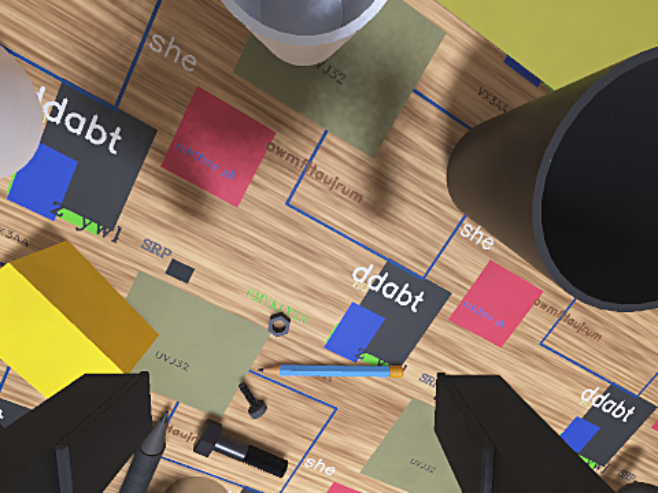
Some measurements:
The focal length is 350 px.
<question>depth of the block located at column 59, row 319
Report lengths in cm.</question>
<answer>17.0</answer>
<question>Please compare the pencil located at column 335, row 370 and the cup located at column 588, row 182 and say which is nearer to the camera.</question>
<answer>cup</answer>
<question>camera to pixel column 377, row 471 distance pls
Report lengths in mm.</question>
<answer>263</answer>
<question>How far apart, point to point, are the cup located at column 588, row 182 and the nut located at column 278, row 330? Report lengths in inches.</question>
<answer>7.5</answer>
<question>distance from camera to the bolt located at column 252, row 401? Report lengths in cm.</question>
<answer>22.9</answer>
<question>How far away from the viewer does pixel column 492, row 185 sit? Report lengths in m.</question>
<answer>0.140</answer>
